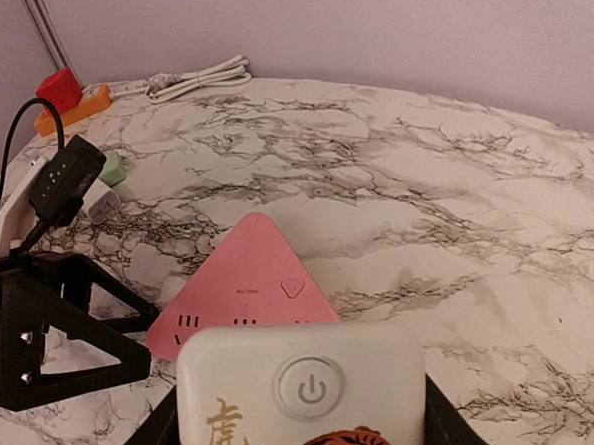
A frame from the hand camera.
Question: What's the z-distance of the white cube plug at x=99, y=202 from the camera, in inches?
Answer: 13.2

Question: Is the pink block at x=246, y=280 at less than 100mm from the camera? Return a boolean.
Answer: false

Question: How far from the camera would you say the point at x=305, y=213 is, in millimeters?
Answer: 322

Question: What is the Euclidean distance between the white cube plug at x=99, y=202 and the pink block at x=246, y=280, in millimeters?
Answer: 215

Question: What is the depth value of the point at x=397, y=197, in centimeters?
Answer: 32.3

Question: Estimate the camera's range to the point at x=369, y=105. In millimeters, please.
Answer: 421

